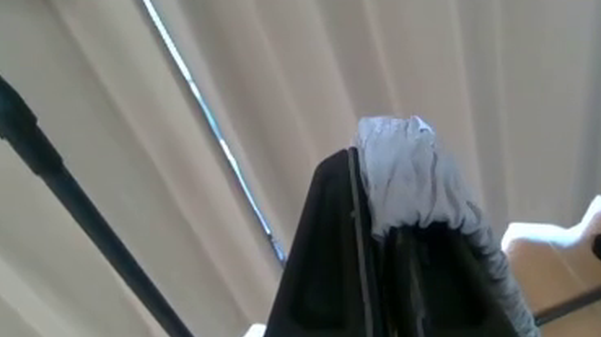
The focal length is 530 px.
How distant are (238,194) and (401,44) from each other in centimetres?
35.3

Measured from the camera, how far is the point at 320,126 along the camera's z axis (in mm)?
854

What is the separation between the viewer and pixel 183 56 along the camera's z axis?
2.380ft

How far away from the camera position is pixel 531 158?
99.2cm

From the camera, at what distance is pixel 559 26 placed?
82.1 centimetres

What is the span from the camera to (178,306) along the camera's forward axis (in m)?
1.01

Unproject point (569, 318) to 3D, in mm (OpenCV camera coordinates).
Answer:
(528, 294, 998)

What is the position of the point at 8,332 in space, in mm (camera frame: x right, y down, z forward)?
(-565, 320, 1039)

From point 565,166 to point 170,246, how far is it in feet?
2.48

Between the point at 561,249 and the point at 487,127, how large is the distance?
1.242 ft

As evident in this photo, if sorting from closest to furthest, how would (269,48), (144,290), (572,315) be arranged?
(144,290) → (269,48) → (572,315)

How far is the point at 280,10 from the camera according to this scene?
0.73 meters

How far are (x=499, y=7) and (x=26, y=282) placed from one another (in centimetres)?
90.9

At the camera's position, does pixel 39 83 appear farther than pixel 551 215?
No

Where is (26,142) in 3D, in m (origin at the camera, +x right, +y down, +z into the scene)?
(-0.233, -0.022, 0.465)

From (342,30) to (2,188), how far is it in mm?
569

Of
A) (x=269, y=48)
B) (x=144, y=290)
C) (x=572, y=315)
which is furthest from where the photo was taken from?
(x=572, y=315)

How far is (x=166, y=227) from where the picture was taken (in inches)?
36.55

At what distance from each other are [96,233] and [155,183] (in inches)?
13.08

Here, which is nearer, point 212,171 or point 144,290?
point 144,290

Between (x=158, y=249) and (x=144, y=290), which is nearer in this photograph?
(x=144, y=290)

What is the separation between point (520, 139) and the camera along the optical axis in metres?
0.96

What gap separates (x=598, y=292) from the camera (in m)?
1.00
